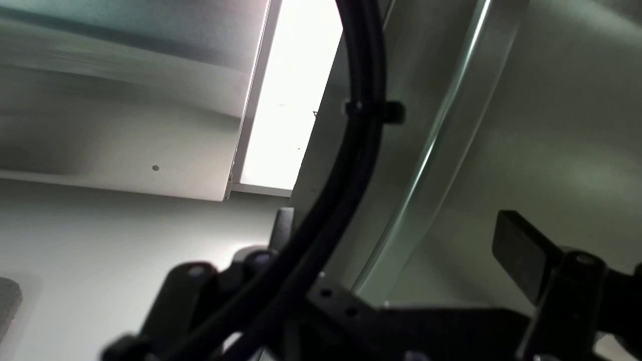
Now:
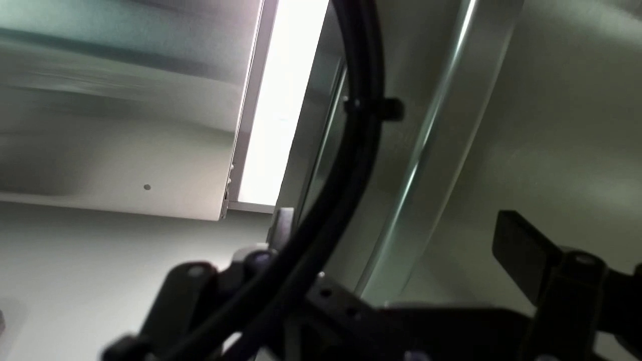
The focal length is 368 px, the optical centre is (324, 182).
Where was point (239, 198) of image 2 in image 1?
[242, 180]
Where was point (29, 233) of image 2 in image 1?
[36, 211]
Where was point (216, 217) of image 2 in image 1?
[220, 198]
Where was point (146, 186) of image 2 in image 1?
[154, 167]
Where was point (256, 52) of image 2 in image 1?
[263, 40]
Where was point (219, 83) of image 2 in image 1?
[227, 70]
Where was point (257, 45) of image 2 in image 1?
[264, 33]
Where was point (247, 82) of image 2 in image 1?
[253, 69]
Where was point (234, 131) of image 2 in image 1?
[241, 116]
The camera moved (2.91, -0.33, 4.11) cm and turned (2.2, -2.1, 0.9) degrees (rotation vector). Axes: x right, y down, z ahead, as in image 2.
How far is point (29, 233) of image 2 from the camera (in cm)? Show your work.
Match in image 1: (36, 211)
Lens distortion: small
Without the rotation = (36, 211) rotated by (-2.2, 2.1, -0.9) degrees = (57, 229)
Parallax in x = 57 − 29 = 28 px
Pixels from centre = 57 − 324 = -267 px
Depth = (focal length × move right − pixels from centre × move ahead) / parallax = (368 × 2.91 − (-267) × 4.11) / 28 = (1070.88 − (-1097.37)) / 28 = 2168.25 / 28 = 77.4 cm
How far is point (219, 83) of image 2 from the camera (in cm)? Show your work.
Match in image 1: (227, 70)
Lens distortion: small
Without the rotation = (227, 70) rotated by (-2.2, 2.1, -0.9) degrees = (241, 88)
Parallax in x = 241 − 219 = 22 px
Pixels from centre = 241 − 324 = -83 px
Depth = (focal length × move right − pixels from centre × move ahead) / parallax = (368 × 2.91 − (-83) × 4.11) / 22 = (1070.88 − (-341.13)) / 22 = 1412.01 / 22 = 64.2 cm
